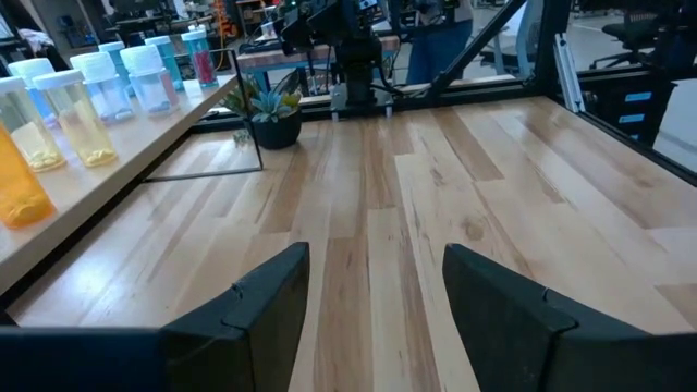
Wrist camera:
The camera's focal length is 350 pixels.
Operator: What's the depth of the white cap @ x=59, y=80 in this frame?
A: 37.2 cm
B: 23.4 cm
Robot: B
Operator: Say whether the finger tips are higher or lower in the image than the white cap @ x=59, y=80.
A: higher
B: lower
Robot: B
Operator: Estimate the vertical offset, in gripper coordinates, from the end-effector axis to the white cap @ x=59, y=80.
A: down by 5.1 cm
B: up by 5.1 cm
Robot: B
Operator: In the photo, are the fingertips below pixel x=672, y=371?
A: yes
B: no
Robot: B
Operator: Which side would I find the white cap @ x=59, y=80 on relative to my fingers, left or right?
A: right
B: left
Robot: B
